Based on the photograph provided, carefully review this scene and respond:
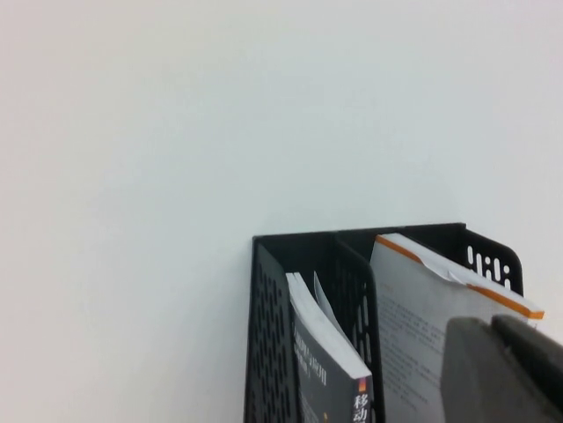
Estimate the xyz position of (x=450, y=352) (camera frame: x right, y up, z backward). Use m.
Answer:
(0.035, -0.026, -0.109)

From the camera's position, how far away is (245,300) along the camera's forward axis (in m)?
0.512

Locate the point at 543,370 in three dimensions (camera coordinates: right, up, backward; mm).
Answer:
(44, -25, -90)

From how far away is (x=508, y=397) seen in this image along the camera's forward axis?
0.080m

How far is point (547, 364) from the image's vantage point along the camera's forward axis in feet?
0.295

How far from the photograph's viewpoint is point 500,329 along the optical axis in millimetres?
103

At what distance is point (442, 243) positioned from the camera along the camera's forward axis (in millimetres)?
565

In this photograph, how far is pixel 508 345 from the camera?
0.096 m

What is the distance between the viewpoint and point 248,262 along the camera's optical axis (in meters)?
0.501

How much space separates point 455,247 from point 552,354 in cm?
50.0

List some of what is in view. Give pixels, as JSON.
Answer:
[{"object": "stand", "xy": [265, 335]}]

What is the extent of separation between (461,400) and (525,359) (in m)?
0.015

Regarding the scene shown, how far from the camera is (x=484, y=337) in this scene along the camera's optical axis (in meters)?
0.098
